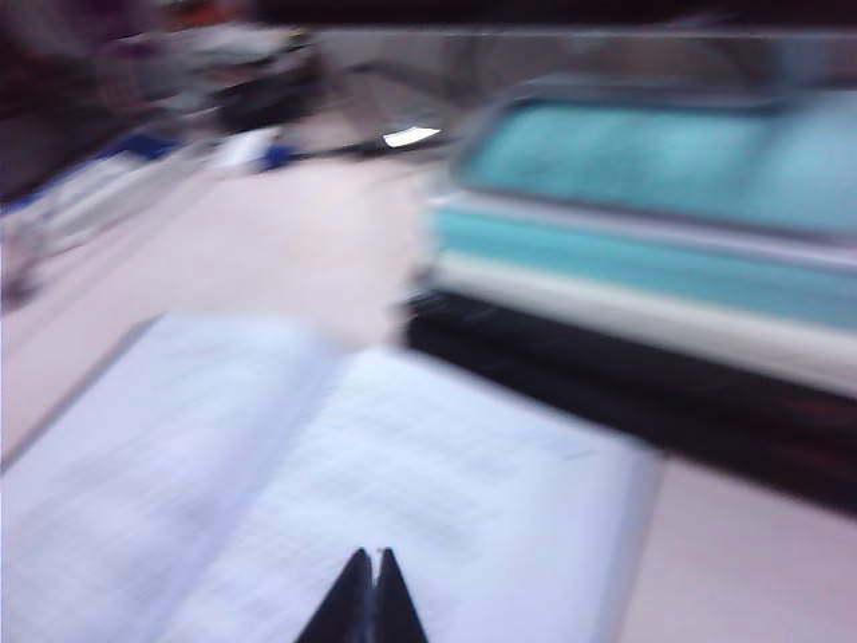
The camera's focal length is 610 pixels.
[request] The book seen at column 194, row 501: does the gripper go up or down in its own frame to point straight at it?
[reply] Move down.
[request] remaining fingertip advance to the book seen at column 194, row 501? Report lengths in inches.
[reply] Looks like 6.9in.
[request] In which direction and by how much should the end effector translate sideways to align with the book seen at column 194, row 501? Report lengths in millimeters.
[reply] Something like 131mm left.
